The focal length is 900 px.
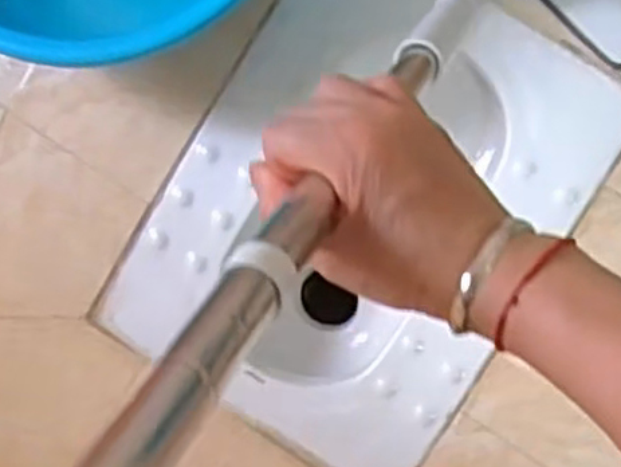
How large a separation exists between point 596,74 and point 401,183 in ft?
2.284

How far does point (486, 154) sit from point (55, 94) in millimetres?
519

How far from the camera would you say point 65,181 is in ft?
3.644

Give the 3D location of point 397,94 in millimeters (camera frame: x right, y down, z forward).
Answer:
(39, -61, 400)

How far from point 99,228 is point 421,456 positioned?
46.8 centimetres

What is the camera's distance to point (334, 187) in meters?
0.353

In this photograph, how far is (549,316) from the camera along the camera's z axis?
316 mm

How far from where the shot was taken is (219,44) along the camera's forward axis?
3.496ft

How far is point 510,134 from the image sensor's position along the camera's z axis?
1.007 metres

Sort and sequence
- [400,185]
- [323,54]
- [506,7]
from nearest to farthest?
[400,185], [506,7], [323,54]

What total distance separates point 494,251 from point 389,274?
42 millimetres

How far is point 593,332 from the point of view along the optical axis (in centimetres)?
30.1

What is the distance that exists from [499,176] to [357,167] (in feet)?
2.247

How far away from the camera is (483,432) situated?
1012mm

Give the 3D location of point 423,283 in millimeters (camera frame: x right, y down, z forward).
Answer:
(44, 20, 349)

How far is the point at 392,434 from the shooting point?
1.039 metres

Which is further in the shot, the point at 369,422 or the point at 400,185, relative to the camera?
the point at 369,422

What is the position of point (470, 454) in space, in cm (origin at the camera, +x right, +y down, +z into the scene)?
(18.3, 25.3, 101.7)

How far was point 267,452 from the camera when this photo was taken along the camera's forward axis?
1.073m

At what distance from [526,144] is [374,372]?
312 mm

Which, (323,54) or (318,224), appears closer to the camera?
(318,224)

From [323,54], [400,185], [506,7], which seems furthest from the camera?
[323,54]

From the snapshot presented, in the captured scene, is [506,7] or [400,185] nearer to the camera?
[400,185]
